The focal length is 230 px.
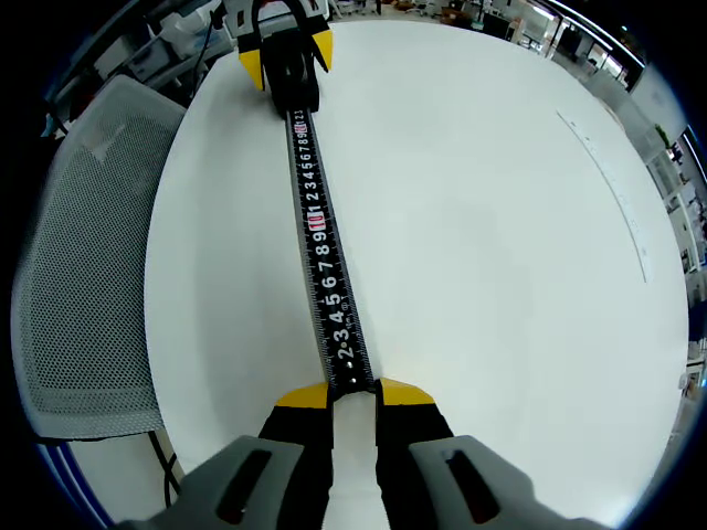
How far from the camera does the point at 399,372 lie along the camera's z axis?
0.13m

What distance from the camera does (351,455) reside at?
114 millimetres

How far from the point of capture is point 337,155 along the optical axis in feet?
0.56

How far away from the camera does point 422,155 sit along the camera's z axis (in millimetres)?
170

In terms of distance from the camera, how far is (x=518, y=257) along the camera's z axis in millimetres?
144

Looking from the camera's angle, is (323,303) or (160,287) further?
(160,287)

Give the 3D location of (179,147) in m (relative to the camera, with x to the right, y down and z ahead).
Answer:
(-0.222, -0.157, 0.196)

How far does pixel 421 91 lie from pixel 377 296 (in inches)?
9.30

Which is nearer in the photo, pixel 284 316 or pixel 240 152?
pixel 284 316

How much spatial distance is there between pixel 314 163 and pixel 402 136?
0.273ft

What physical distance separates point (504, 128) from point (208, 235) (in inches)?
12.21

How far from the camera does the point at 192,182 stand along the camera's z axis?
6.91 inches

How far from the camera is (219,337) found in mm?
137

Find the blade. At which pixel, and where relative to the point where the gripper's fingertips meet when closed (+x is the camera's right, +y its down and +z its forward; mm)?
[319, 254], offset (-25, -72, 7)

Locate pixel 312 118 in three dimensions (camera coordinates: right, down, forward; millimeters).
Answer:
(-41, -141, 177)

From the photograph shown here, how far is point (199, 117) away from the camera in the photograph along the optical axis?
0.693 ft

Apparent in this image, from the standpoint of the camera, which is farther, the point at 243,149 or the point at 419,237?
the point at 243,149

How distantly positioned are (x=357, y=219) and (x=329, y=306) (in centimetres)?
6.5
